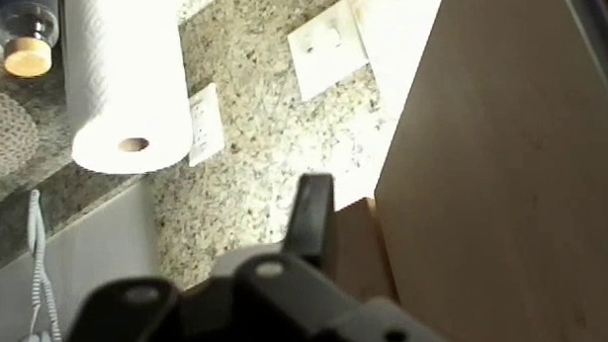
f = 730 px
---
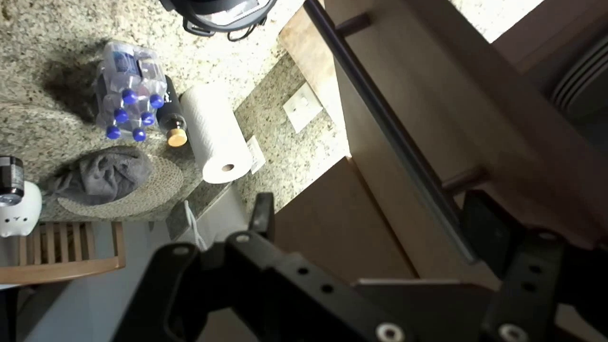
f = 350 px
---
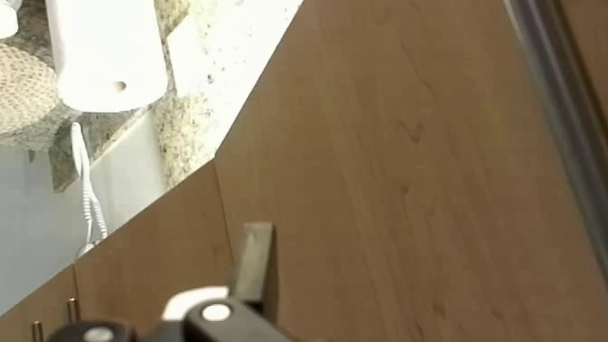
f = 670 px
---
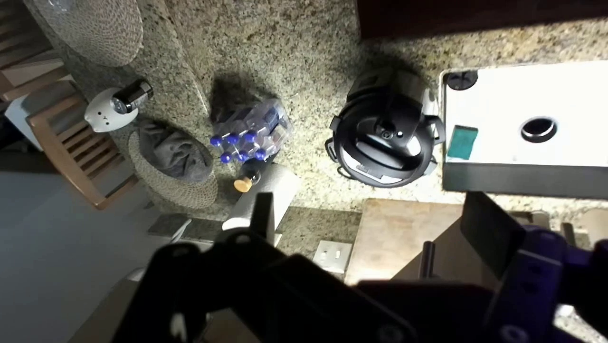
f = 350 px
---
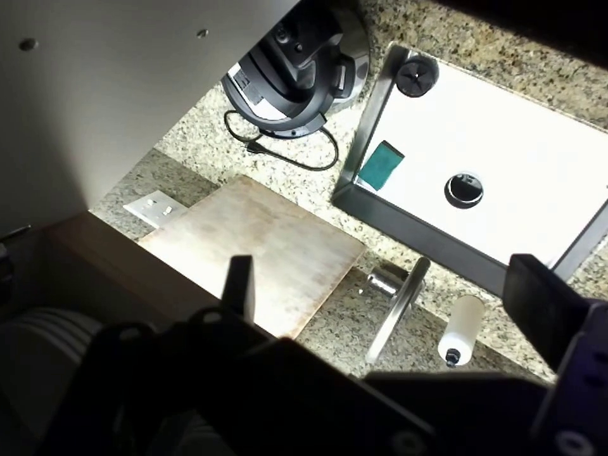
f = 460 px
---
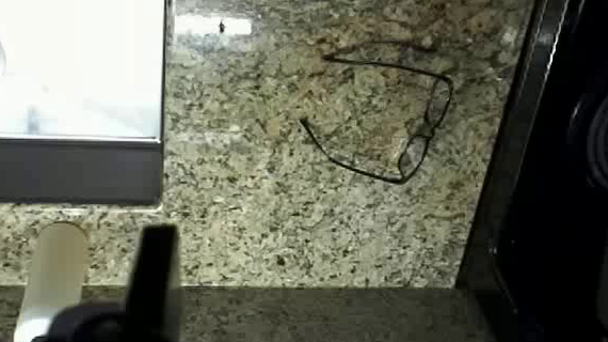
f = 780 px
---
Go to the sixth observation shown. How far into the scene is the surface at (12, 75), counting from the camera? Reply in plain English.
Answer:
That's 1.019 m.
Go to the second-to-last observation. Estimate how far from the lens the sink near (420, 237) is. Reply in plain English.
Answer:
Close to 1.160 m.
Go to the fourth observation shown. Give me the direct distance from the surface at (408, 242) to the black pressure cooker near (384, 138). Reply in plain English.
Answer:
Around 0.457 m.
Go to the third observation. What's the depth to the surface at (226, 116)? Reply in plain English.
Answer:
1.033 m.
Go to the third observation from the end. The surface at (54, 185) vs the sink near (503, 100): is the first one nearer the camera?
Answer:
No
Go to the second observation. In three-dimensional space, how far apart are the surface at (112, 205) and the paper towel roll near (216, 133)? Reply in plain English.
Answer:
The distance is about 0.525 m.
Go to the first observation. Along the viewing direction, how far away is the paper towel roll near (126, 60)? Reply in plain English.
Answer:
I'd estimate 1.010 m.
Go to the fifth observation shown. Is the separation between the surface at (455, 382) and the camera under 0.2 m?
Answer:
Yes
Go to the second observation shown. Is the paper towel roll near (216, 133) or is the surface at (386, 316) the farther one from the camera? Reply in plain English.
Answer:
The paper towel roll near (216, 133) is the farther one.
